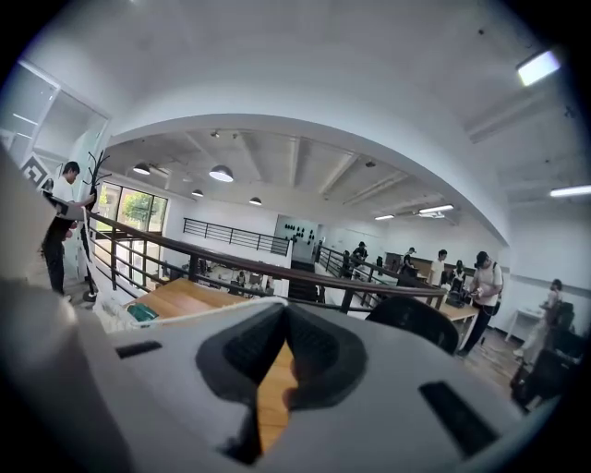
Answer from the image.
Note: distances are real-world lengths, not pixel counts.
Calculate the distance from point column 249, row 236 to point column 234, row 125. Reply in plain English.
Point column 249, row 236 and point column 234, row 125 are 5.58 m apart.
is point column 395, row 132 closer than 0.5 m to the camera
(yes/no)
No.
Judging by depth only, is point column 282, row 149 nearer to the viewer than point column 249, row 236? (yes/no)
Yes.
